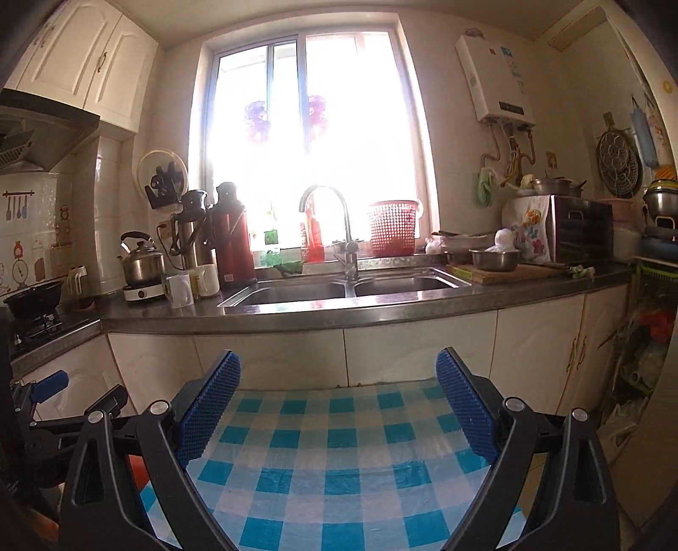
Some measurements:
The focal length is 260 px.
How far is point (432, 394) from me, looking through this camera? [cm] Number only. 54.2
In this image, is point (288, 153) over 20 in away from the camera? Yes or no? Yes
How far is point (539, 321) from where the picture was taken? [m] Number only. 0.591
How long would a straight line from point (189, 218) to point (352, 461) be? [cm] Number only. 98.9
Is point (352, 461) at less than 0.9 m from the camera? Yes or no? Yes
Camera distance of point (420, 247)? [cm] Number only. 113.4
